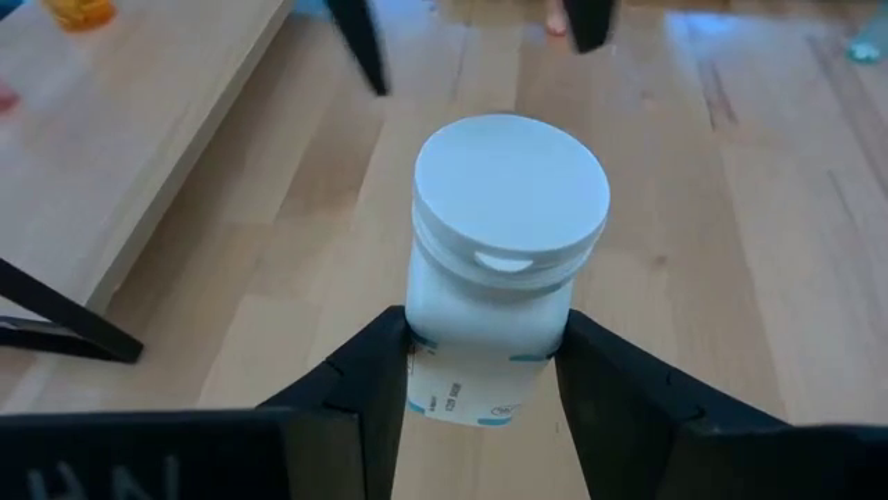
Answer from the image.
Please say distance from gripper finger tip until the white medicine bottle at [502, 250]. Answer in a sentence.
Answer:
The separation between the fingertips and the white medicine bottle at [502, 250] measures 3.7 cm.
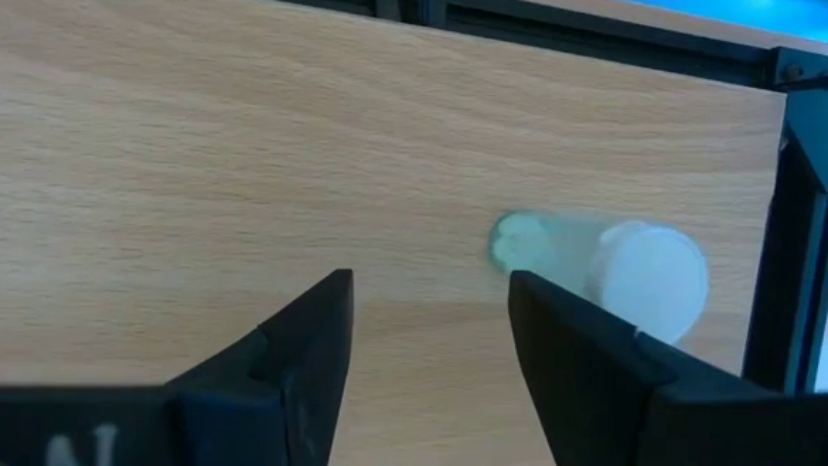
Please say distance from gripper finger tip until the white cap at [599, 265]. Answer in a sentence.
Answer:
The separation between the fingertips and the white cap at [599, 265] measures 3.6 cm.
